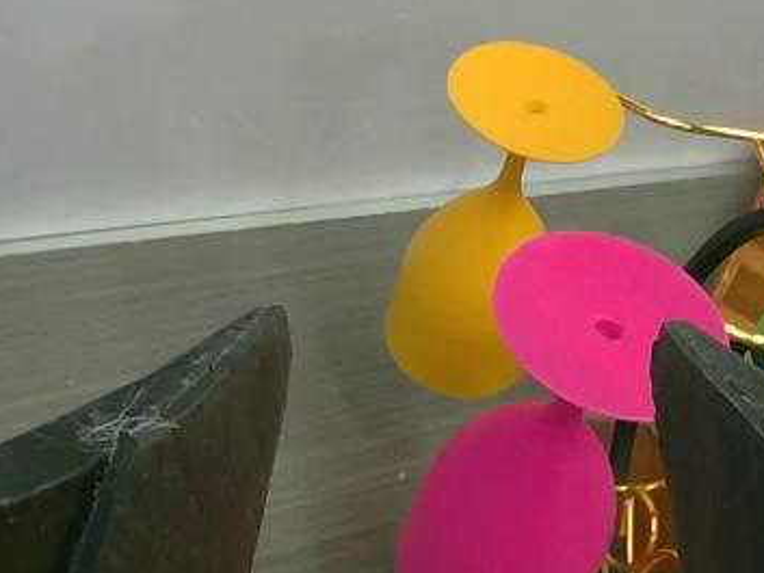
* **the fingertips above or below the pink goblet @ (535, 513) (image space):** Above
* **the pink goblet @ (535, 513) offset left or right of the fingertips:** Right by 21 millimetres
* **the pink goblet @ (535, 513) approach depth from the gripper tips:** 31 millimetres
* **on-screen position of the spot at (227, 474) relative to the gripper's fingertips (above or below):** Below
